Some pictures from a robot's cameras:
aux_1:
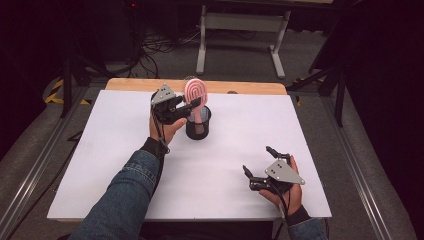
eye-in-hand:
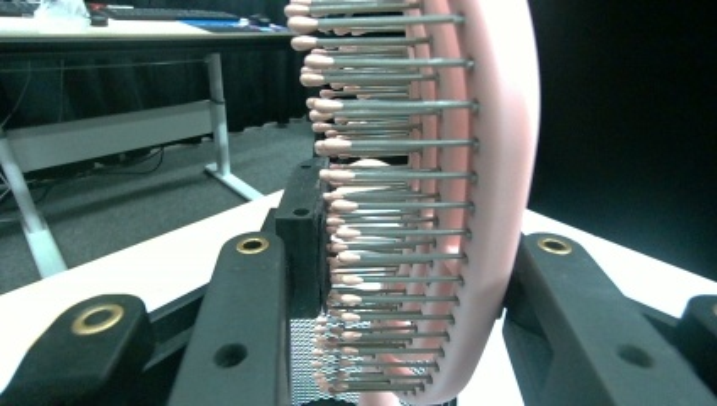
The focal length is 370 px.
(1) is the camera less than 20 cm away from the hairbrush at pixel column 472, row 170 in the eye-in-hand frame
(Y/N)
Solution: Y.
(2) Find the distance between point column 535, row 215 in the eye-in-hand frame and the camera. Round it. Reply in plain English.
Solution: Roughly 47 cm.
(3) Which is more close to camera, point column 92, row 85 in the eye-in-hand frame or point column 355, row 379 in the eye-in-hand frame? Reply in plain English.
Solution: It looks like point column 355, row 379 in the eye-in-hand frame is nearer.
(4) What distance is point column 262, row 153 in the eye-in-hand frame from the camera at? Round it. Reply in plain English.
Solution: 209 cm.
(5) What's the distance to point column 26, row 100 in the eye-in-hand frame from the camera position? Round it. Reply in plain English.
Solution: 136 cm or so.
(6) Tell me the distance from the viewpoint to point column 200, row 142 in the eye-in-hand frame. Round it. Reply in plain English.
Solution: Point column 200, row 142 in the eye-in-hand frame sits about 208 cm away.
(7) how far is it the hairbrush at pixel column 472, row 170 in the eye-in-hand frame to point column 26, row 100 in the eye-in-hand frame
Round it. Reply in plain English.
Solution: Around 184 cm, point to point.
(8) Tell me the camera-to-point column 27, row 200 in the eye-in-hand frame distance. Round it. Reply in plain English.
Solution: I'd estimate 124 cm.
